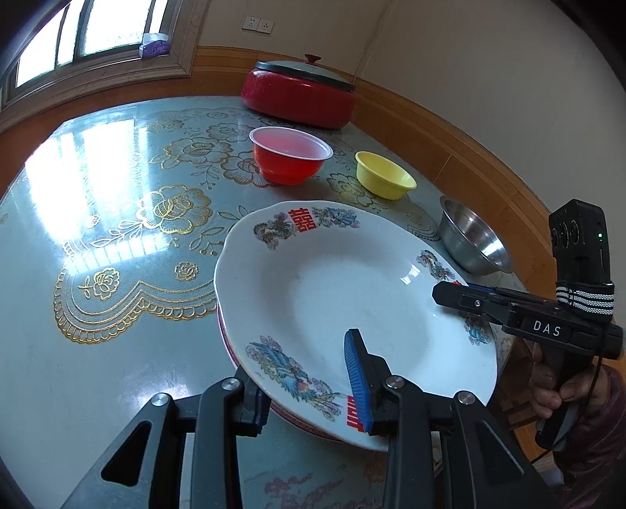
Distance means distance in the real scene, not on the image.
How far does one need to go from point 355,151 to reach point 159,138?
428mm

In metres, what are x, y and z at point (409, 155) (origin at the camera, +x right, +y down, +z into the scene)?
(0.596, -0.712, 1.258)

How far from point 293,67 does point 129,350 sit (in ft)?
2.090

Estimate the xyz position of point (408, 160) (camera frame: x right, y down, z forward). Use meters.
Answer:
(0.593, -0.689, 1.280)

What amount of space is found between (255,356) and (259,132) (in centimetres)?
31.1

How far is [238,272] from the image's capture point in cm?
12.4

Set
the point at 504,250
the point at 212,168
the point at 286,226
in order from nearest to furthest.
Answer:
the point at 286,226
the point at 212,168
the point at 504,250

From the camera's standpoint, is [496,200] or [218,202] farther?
[496,200]

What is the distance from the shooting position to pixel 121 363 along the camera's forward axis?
12.0 cm

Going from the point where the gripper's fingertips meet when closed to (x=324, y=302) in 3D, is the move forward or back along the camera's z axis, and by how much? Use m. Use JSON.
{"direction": "forward", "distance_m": 0.025}

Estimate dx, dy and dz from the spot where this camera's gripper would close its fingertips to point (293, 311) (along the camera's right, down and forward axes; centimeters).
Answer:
(-1.0, -1.2, 0.9)

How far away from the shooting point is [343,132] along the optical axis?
23.99 inches

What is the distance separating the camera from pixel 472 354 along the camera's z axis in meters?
0.143

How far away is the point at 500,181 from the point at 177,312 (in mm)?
1309

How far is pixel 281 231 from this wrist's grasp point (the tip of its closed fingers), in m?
0.077

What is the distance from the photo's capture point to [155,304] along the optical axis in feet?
0.517

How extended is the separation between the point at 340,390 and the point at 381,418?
3.7 cm

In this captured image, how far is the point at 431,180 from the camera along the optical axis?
3.913 feet

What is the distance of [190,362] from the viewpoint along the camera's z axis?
0.467 ft

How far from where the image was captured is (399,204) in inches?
15.48

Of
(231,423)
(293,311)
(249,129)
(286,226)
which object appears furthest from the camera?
(249,129)

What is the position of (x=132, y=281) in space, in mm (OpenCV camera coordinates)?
(-150, 7, 160)

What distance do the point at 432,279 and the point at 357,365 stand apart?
130 millimetres

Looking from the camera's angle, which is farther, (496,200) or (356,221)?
(496,200)

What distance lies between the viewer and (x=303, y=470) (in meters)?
0.118

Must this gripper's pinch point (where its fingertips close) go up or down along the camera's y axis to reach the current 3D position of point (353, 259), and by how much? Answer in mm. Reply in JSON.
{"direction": "up", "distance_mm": 45}
